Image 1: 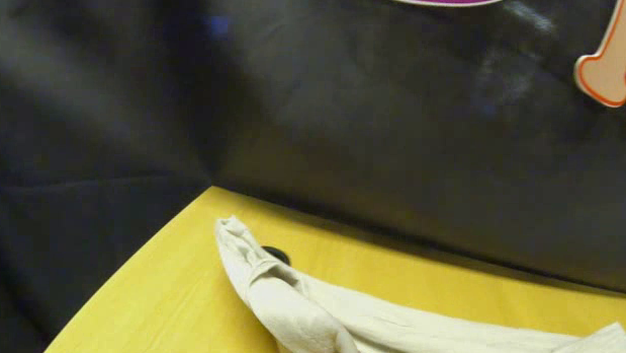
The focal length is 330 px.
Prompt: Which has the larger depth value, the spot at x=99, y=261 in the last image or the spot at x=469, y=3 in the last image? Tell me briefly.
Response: Probably the spot at x=99, y=261 in the last image.

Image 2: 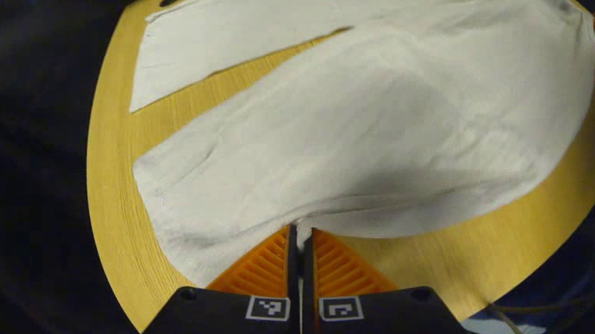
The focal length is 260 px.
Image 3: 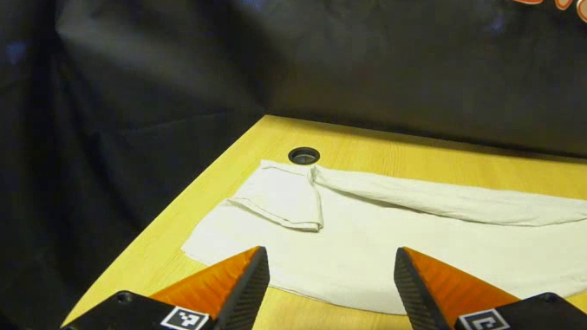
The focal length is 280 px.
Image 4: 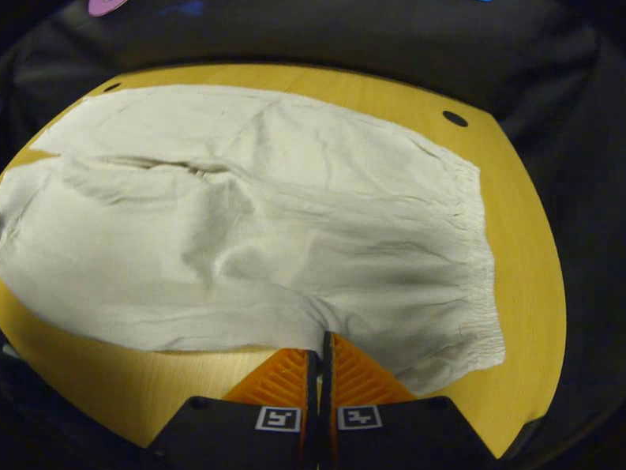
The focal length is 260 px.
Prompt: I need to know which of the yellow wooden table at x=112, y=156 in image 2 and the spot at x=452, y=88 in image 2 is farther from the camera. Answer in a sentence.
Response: The yellow wooden table at x=112, y=156 in image 2, it's more distant.

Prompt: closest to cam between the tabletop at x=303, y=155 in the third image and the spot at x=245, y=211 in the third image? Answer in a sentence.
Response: The spot at x=245, y=211 in the third image is in front.

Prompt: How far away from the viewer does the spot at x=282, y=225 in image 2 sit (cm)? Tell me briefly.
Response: Around 16.1 centimeters.

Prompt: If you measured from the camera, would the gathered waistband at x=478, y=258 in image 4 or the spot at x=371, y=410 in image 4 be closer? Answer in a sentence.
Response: The nearer one is the spot at x=371, y=410 in image 4.

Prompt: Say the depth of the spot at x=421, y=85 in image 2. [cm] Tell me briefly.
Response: Close to 18.2 centimeters.

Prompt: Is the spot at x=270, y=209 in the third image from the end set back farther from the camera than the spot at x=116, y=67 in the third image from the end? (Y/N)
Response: N

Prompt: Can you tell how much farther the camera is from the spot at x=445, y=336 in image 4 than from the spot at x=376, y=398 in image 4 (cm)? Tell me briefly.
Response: Roughly 8.4 centimeters.

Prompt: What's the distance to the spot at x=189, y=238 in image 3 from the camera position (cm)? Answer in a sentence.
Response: I'd estimate 32.0 centimeters.

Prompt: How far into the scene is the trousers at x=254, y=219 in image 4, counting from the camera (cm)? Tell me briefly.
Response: 21.4 centimeters.

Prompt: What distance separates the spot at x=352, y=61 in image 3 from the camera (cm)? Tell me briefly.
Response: Depth: 38.4 centimeters.

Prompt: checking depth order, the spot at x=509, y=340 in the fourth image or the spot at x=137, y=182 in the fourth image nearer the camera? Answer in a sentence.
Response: The spot at x=509, y=340 in the fourth image sits closer.

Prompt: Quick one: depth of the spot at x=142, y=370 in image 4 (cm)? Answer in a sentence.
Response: It's roughly 13.6 centimeters from the lens.

